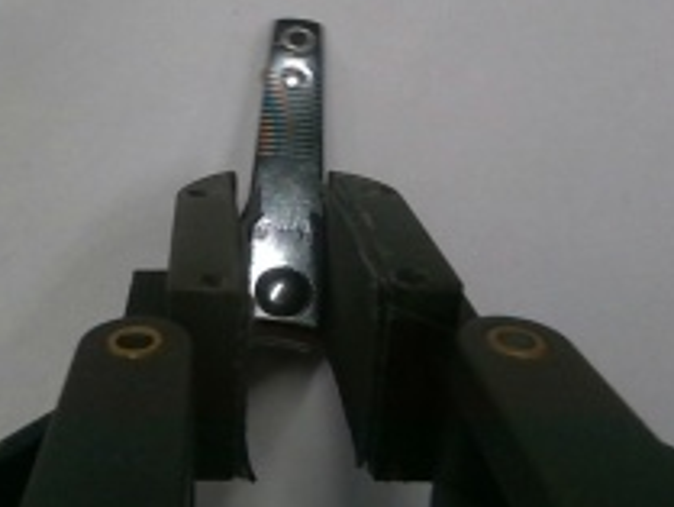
**Please tell me the depth of the point at x=594, y=27 as seen from the camera.**
13.8 cm

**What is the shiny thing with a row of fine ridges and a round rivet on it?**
It is a nail clipper.

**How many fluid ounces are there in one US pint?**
There are 16 US fluid ounces in one US pint.

**What is the distance between the camera and the nail clipper at x=288, y=169?**
9.8 cm

**From where the camera sits, does the point at x=482, y=53 lie nearer than the point at x=320, y=298? Reply YES or NO.**
NO

**Between the point at x=337, y=137 and the point at x=214, y=369, which is nearer the lens?**
the point at x=214, y=369

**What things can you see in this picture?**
I can see a metal nail clipper, the two dark jaws of a gripper, and a plain pale surface.

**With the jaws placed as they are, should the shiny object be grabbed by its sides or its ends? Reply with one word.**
Sides

